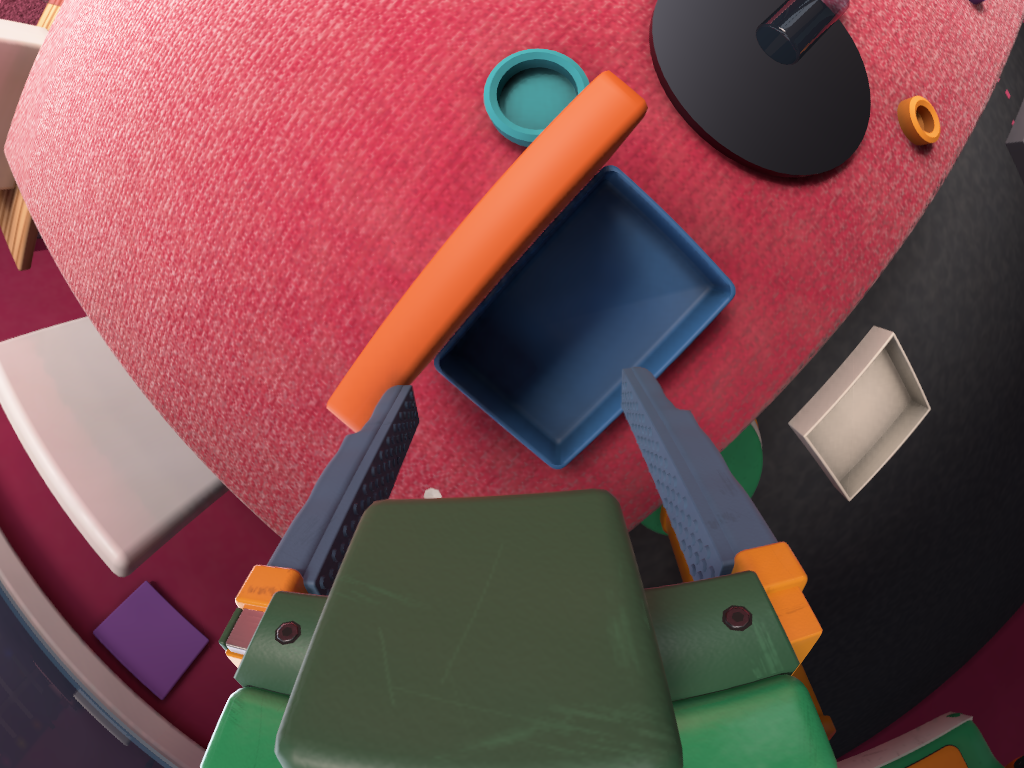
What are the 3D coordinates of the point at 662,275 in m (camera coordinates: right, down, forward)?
(0.108, -0.078, 0.292)

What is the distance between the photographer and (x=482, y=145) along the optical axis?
11.09 inches

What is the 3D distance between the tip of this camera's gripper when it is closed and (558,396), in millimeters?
162

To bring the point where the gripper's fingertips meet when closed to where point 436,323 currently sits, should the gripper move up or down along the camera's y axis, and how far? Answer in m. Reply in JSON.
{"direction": "up", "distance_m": 0.027}

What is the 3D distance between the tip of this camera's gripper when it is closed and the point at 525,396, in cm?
16.2

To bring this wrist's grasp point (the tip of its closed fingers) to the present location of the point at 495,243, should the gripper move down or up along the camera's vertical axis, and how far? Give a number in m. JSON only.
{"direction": "up", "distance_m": 0.054}

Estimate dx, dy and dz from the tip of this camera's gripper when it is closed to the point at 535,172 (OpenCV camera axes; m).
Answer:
(0.006, -0.078, -0.031)

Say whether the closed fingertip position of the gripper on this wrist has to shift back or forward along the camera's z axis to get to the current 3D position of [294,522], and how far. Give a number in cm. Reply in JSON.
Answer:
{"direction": "back", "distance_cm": 7.5}

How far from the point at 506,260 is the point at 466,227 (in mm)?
19

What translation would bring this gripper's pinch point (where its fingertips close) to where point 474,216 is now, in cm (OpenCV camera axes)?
(-1.5, -6.3, -2.4)

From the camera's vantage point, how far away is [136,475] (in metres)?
0.440

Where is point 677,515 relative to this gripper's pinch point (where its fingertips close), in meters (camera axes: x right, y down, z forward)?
(0.039, 0.029, -0.068)

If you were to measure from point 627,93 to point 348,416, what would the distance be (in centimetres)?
16.7

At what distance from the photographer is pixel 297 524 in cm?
9.2

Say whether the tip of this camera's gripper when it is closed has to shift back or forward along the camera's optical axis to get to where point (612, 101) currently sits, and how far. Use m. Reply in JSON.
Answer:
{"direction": "back", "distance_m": 0.042}

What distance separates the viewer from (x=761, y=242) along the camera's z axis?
278 mm

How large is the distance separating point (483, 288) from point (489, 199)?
0.033m

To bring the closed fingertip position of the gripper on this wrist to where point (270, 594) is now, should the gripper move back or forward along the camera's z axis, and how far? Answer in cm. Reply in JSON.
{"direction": "back", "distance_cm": 10.0}

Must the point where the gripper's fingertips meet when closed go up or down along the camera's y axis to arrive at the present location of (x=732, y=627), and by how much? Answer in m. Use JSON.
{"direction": "down", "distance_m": 0.030}

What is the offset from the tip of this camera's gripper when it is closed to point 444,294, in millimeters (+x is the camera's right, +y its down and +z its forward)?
(-27, -37, -14)
